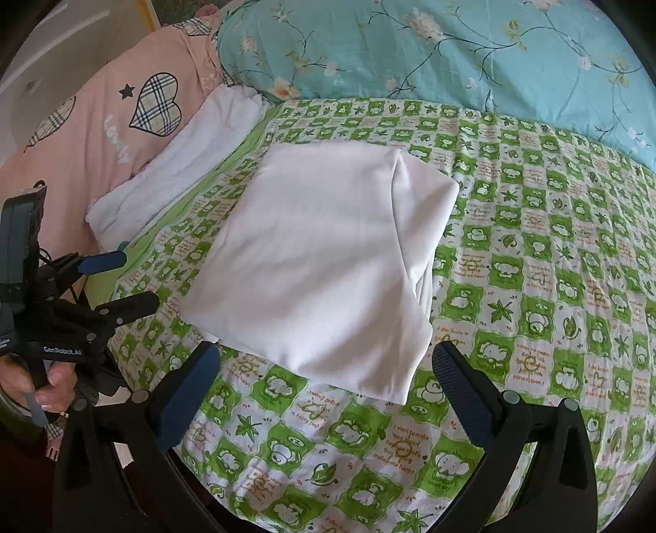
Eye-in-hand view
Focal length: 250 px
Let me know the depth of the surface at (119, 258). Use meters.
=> 0.202 m
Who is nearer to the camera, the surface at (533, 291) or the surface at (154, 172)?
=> the surface at (533, 291)
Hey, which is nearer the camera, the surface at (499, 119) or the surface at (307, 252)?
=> the surface at (307, 252)
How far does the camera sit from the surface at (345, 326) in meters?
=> 0.196 m
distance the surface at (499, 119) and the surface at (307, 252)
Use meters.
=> 0.437 m
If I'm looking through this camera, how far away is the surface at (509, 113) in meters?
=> 0.315 m
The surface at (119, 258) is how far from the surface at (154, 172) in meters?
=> 0.474 m
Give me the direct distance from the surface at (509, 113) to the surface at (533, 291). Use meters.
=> 0.381 m
